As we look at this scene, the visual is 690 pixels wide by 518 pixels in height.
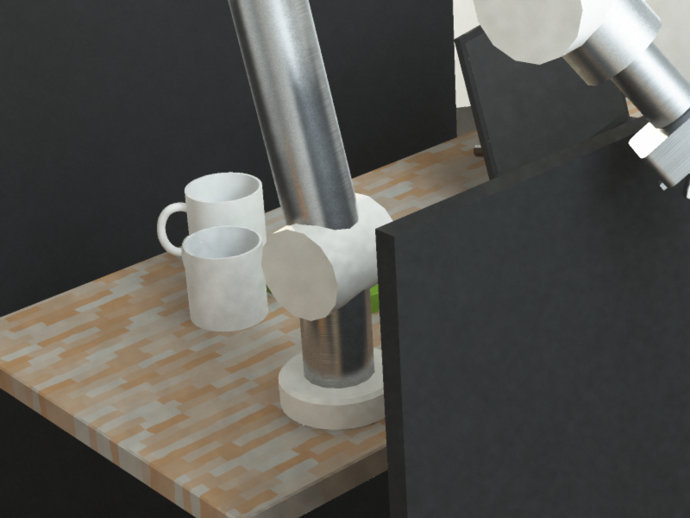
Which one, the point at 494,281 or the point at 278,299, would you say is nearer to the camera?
the point at 494,281

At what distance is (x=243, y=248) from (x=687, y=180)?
27.80 inches

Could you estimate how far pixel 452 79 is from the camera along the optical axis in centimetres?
269.5

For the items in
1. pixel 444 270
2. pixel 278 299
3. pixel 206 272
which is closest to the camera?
pixel 444 270

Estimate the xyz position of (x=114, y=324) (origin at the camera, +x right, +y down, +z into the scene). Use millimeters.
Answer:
(-256, 72, 1863)

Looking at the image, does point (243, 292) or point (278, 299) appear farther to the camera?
point (243, 292)

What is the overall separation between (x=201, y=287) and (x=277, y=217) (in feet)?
0.994

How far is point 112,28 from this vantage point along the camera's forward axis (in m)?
2.230

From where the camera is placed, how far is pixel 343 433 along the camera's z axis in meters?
1.627

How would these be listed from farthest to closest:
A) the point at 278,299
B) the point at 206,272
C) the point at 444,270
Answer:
the point at 206,272
the point at 278,299
the point at 444,270

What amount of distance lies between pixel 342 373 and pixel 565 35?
21.24 inches

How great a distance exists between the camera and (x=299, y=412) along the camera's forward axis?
1635 millimetres

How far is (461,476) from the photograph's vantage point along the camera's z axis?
1308 mm

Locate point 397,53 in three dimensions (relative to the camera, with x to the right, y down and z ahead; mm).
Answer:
(81, -318, 2595)

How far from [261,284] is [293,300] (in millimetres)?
245

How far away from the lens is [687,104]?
1.245 m

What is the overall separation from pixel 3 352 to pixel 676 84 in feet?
2.862

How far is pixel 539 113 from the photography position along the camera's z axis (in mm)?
2130

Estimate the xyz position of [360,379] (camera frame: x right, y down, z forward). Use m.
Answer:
(0.016, 0.117, 1.641)

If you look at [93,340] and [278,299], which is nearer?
[278,299]

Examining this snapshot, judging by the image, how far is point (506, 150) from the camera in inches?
81.38

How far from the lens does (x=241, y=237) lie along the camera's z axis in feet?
6.139

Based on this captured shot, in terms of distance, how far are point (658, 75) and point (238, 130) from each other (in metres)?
1.252
